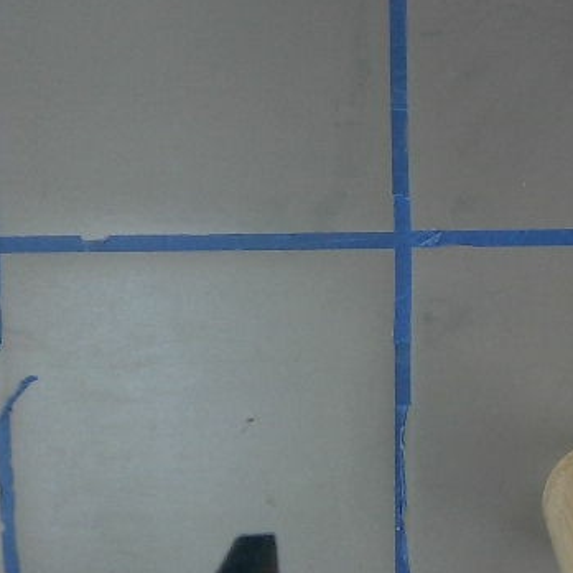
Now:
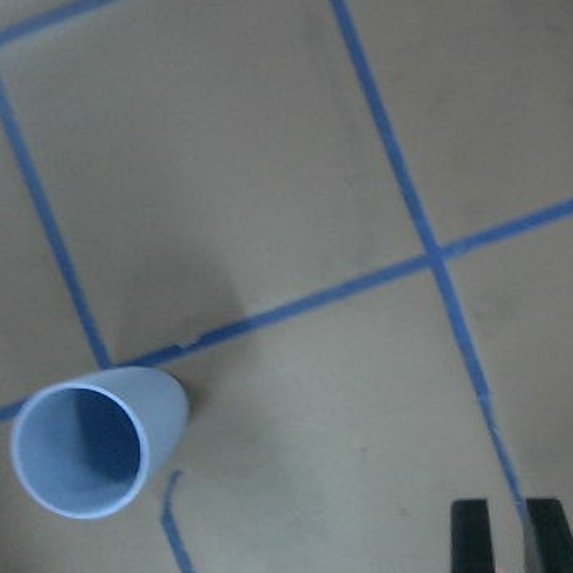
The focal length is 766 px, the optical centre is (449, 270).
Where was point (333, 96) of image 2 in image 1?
[353, 21]
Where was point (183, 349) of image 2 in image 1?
[84, 244]
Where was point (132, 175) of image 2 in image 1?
[93, 26]
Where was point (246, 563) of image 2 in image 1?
[76, 502]
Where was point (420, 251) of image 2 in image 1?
[389, 228]
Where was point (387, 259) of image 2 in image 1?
[350, 224]
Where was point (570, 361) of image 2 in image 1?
[509, 402]
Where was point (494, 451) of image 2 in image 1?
[393, 471]
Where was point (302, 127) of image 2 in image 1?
[306, 43]
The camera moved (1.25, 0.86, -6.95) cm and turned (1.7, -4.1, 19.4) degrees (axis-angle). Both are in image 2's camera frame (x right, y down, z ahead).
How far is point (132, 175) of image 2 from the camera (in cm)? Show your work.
In image 1: (93, 26)
Lens distortion: small
With the camera's turn undone = (93, 26) rotated by (-1.7, 4.1, -19.4) degrees = (105, 175)
Shift in x = 105 - 132 = -27 px
Pixels from centre = 105 - 449 = -344 px
Depth = (focal length · move right - pixels from centre · move ahead) / shift = (766 · 1.25 - (-344) · (-6.95)) / (-27) = (957.5 - 2390.8) / (-27) = -1433.3 / (-27) = 53.1 cm
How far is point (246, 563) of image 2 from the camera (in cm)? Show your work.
In image 1: (76, 502)
Lens distortion: small
With the camera's turn undone = (76, 502) rotated by (-1.7, 4.1, -19.4) degrees = (236, 620)
Shift in y = 620 - 563 = 57 px
Pixels from centre = 620 - 270 = 350 px
Depth = (focal length · move down - pixels from centre · move ahead) / shift = (766 · 0.86 - 350 · (-6.95)) / 57 = (658.76 - (-2432.5)) / 57 = 3091.26 / 57 = 54.2 cm
